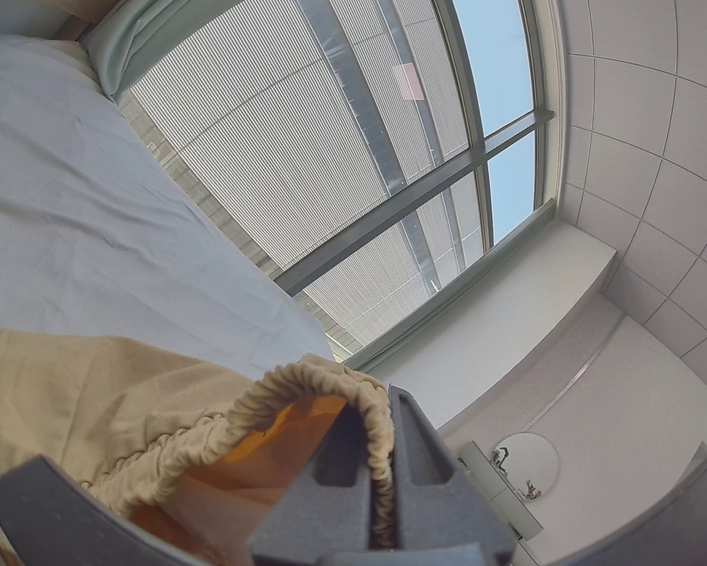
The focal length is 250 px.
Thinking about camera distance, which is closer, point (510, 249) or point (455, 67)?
point (455, 67)

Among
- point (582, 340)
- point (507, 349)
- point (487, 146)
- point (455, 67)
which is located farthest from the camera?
point (582, 340)

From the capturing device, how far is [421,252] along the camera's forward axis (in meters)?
1.818

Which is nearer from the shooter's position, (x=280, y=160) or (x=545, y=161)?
(x=280, y=160)

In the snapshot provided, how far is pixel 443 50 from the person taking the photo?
1.016 m

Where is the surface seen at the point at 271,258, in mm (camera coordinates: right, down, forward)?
(-491, -139, 1440)

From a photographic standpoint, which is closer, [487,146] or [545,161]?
[487,146]

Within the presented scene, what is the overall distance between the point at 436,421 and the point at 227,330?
65.22 inches

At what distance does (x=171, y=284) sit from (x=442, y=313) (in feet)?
6.564

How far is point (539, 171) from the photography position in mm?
1902

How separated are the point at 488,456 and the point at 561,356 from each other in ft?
4.130

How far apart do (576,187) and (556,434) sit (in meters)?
2.413

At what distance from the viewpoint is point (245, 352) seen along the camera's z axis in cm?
69.5

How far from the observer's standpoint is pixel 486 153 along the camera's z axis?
143.3 centimetres

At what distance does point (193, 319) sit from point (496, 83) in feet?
7.193

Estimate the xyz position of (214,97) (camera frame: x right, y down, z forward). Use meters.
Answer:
(-0.602, -0.758, 0.798)

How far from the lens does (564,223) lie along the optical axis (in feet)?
6.733

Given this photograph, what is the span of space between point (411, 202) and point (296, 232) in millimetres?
719

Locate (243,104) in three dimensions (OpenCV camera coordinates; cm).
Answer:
(-49.9, -76.2, 87.3)

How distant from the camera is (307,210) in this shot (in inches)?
53.41

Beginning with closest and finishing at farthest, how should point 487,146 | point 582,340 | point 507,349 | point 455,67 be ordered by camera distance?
point 455,67 → point 487,146 → point 507,349 → point 582,340

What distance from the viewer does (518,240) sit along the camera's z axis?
2.084 meters

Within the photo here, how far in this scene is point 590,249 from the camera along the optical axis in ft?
5.895
